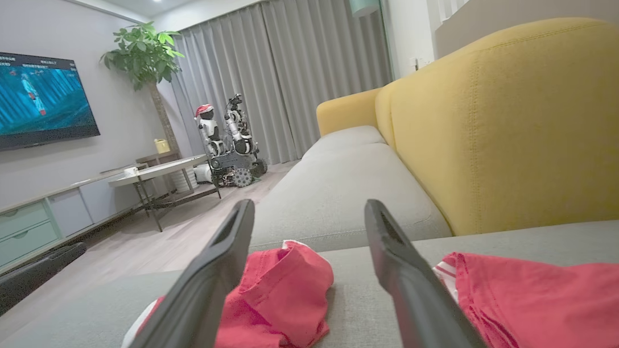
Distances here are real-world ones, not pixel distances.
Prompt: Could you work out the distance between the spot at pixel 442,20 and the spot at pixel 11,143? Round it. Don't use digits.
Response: Ten feet

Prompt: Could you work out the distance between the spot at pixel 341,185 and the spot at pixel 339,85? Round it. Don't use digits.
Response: Ten feet

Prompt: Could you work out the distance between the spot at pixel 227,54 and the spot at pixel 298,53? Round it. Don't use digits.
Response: Three feet

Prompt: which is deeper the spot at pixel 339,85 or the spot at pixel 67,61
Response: The spot at pixel 339,85

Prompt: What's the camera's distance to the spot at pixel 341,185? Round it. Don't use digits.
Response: Three feet

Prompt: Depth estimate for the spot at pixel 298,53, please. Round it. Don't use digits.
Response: Twelve feet

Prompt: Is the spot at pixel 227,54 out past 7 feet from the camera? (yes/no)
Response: Yes

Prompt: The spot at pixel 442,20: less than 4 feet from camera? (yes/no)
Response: No

